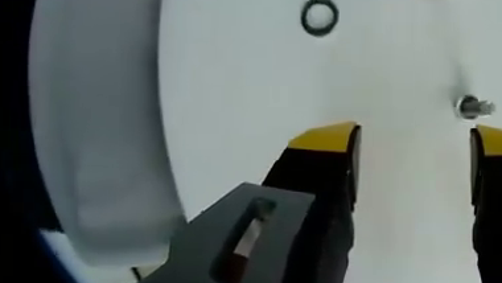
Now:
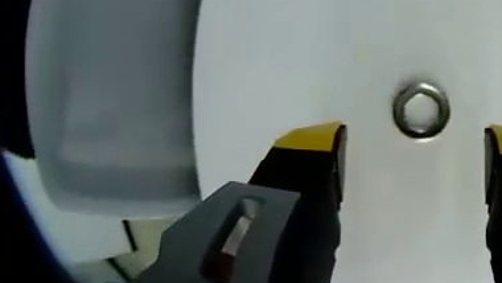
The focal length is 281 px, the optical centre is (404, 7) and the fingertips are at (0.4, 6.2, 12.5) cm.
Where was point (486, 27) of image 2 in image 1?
[371, 87]
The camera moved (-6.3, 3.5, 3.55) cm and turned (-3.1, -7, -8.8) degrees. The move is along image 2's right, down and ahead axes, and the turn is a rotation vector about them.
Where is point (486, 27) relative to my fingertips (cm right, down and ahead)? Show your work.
Match in image 1: (371, 87)
Lens distortion: small
Corrected for the turn = (371, 87) rotated by (3.1, 7, 8.8) degrees = (395, 67)
Parallax in x = 395 - 486 = -91 px
Pixels from centre = 395 - 404 = -9 px
Depth = (focal length * move right - pixels from centre * move ahead) / parallax = (281 * (-6.3) - (-9) * 3.55) / (-91) = (-1770.3 - (-31.95)) / (-91) = -1738.35 / (-91) = 19.1 cm
Right of the camera ~ 5.8 cm
Down from the camera ~ 1.4 cm
From the fingertips = (right, down, depth) - fingertips = (5.8, 1.4, 19.1) - (0.4, 6.2, 12.5) = (5.4, -4.8, 6.6) cm
Is that point where the fingertips would close? no
